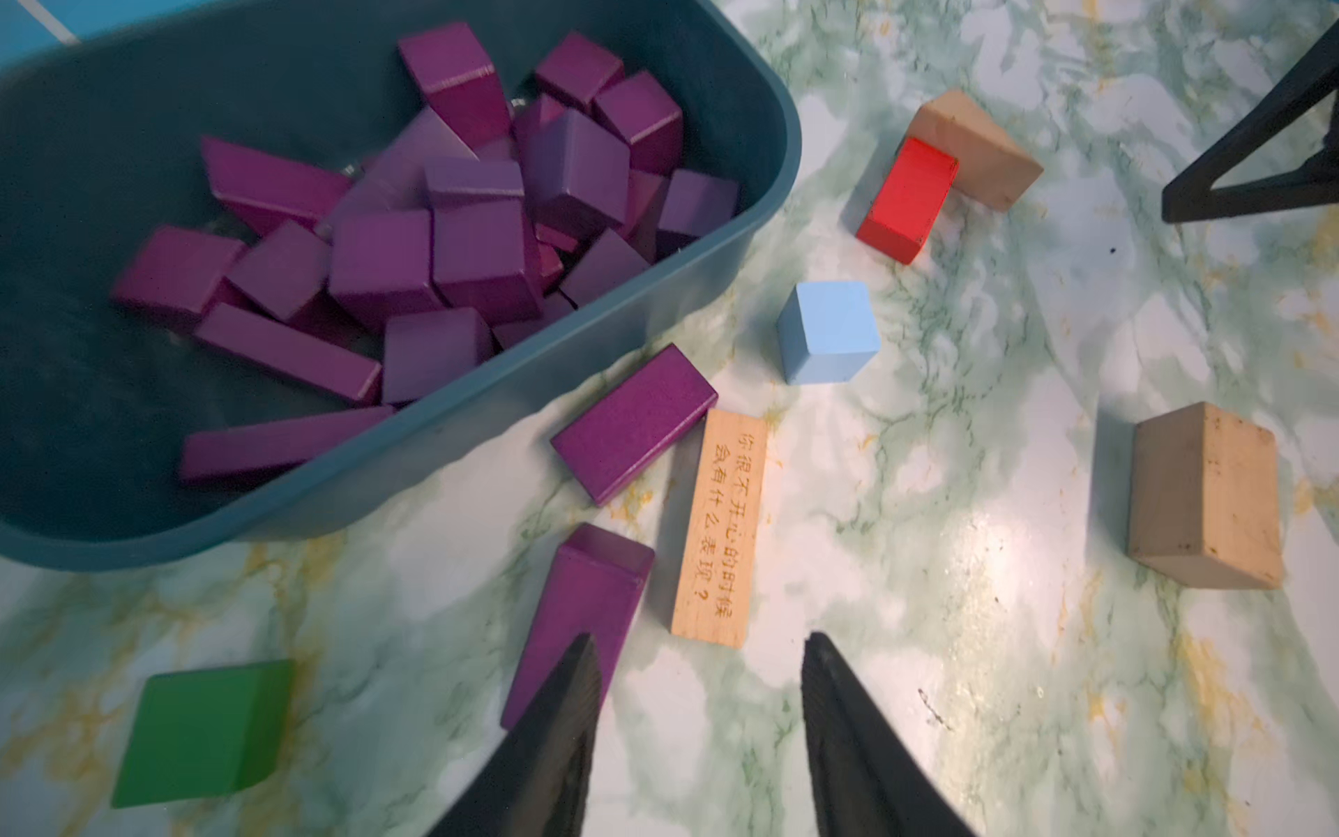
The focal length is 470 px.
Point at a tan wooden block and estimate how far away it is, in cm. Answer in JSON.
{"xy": [1206, 460], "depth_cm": 17.8}
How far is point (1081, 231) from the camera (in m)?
0.255
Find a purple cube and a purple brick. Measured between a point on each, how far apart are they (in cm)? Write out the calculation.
Purple cube: at (169, 286), depth ≈ 16.2 cm
Purple brick: at (653, 408), depth ≈ 18.2 cm
Offset in the image plane ≈ 17.1 cm
Depth offset = 18.2 - 16.2 = 2.0 cm
Straight-line distance = √(offset in the image plane² + depth offset²) = √(17.1² + 2.0²) = 17.2 cm
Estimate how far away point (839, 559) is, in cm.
18.3
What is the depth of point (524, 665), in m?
0.152
